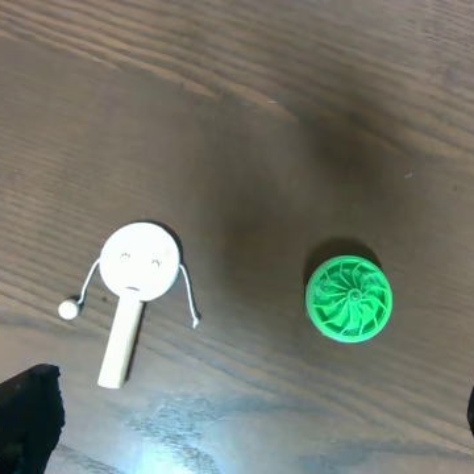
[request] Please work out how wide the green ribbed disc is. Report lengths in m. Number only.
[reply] 0.052
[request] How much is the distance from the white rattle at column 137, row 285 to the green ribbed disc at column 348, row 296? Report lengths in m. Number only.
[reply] 0.130
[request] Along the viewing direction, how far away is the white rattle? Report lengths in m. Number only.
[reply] 0.268
